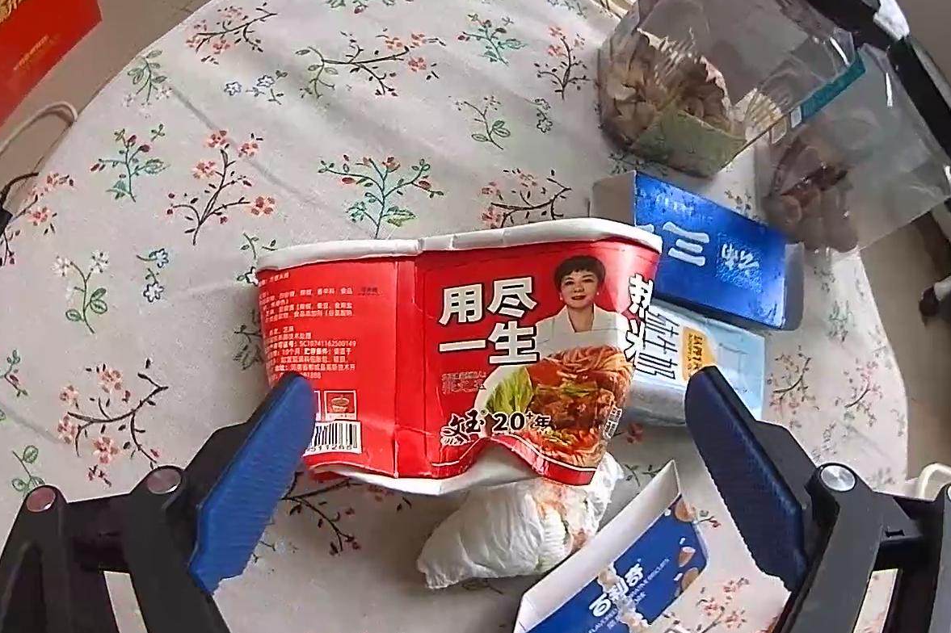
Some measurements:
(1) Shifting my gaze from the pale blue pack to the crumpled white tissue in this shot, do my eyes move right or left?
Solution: left
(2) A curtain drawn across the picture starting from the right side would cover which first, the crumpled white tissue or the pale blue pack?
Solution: the pale blue pack
